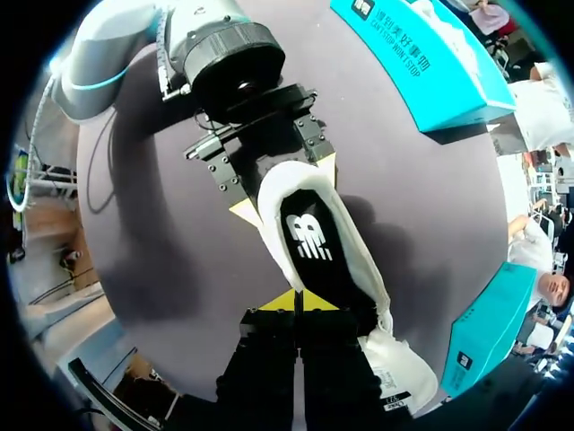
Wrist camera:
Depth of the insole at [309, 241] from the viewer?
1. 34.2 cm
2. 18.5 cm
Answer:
2
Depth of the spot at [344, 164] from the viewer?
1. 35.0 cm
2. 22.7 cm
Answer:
2
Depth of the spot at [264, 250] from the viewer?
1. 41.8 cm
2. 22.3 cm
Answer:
2
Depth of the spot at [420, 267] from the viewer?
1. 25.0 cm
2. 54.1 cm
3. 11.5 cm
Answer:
1
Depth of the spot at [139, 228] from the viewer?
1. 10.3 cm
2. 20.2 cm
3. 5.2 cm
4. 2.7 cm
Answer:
2
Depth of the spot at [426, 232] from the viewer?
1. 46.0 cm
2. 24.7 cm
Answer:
2
